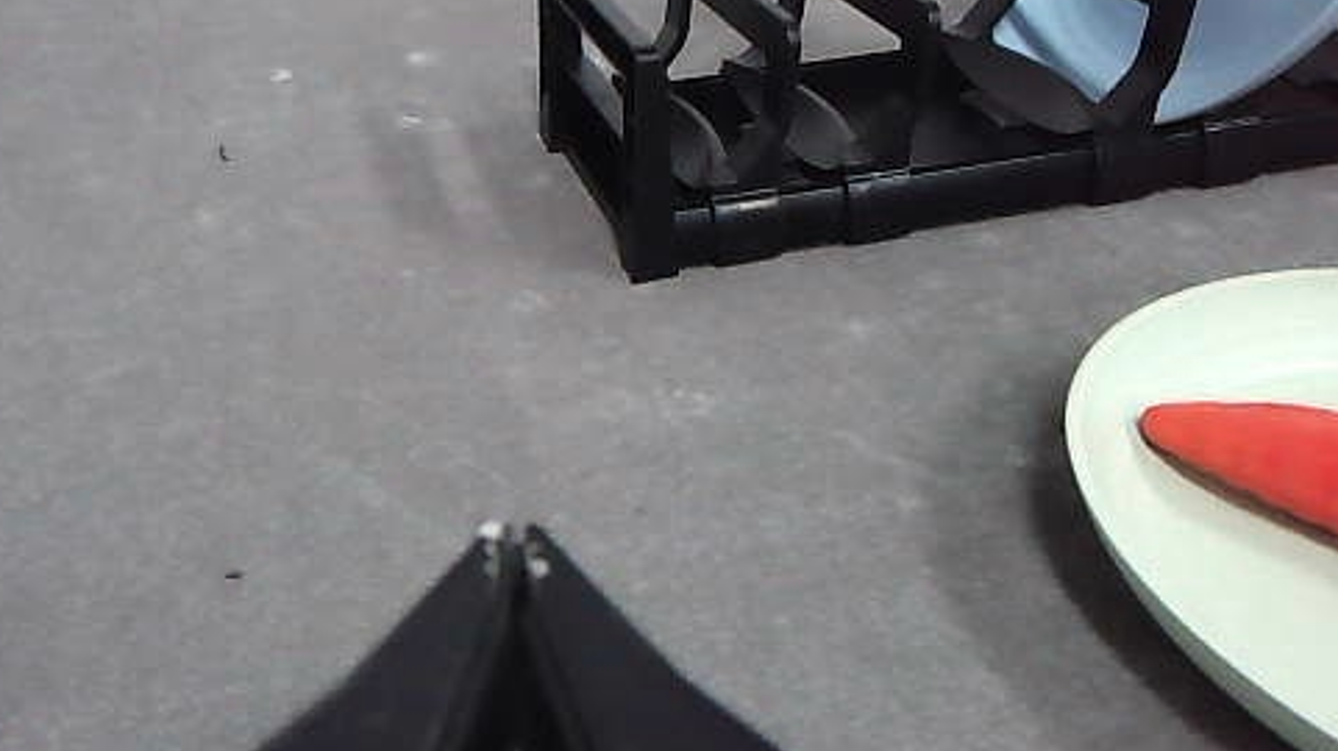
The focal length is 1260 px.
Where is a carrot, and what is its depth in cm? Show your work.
Location: (1311, 463)
Edges: (1256, 496), (1292, 405)
Apparent size = √((1292 - 1256)² + (496 - 405)²) = 98 px
Physical size ≈ 2.3 cm
Distance from the camera = focal length × physical size / apparent size = 1260 × 2.3 / 98 = 29.6 cm
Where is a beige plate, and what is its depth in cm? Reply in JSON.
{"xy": [1275, 604], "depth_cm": 28.6}
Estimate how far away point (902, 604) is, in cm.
29.5
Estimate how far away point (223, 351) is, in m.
0.392
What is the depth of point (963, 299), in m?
0.403
